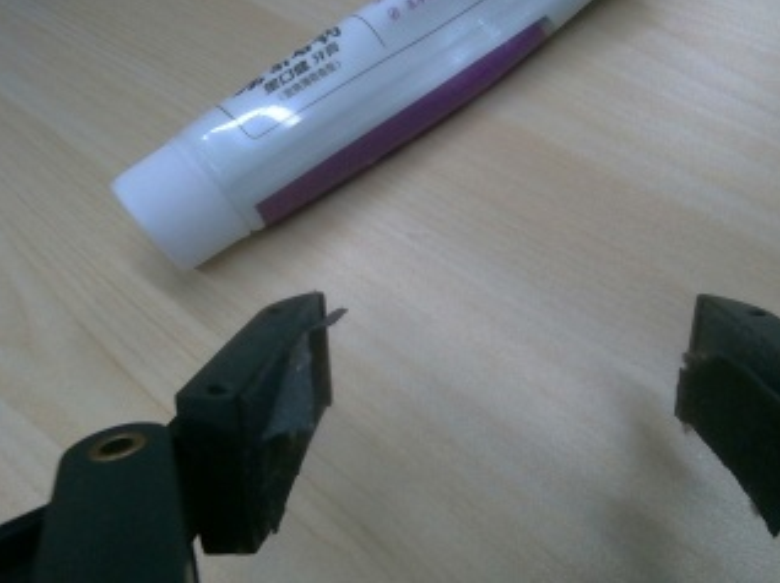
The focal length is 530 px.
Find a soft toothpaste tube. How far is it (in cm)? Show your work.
Location: (418, 52)
Edge pixels: (317, 40), (389, 148)
Size in pixels = sqrt((389 - 317)**2 + (148 - 40)**2) = 130 px
Actual size ~ 3.2 cm
Depth = focal length * actual size / size in pixels = 530 * 3.2 / 130 = 13.0 cm
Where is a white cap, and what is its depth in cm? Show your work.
Location: (168, 192)
Edge pixels: (142, 160), (214, 250)
Size in pixels = sqrt((214 - 142)**2 + (250 - 160)**2) = 115 px
Actual size ~ 2.6 cm
Depth = focal length * actual size / size in pixels = 530 * 2.6 / 115 = 12.0 cm
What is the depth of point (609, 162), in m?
0.151
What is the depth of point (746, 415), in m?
0.079
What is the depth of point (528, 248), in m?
0.141
